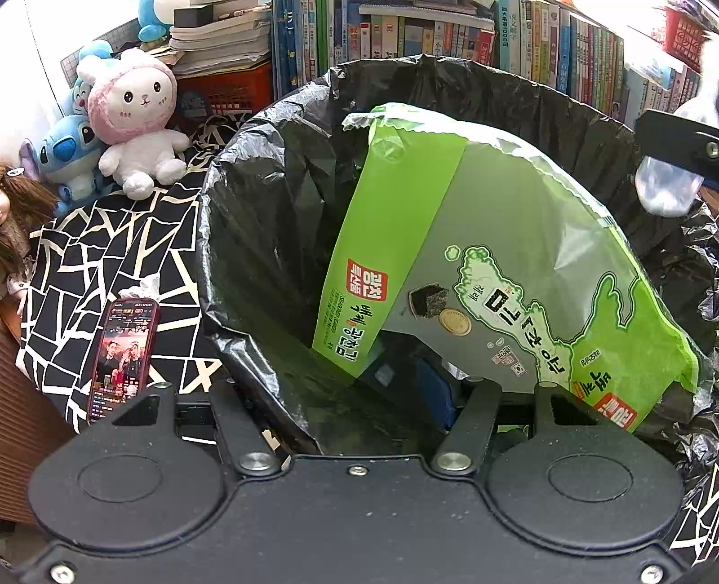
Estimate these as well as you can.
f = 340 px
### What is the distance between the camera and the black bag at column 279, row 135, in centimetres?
Roughly 15.0 centimetres.

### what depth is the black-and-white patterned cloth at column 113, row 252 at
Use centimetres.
Roughly 39.8 centimetres.

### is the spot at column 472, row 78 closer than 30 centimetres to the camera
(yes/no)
Yes.

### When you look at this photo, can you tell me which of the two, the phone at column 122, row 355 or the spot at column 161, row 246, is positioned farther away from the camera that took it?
The spot at column 161, row 246.

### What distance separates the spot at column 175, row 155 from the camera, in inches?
Roughly 20.3 inches.

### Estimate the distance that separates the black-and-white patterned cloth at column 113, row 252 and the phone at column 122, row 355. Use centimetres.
Roughly 18.0 centimetres.

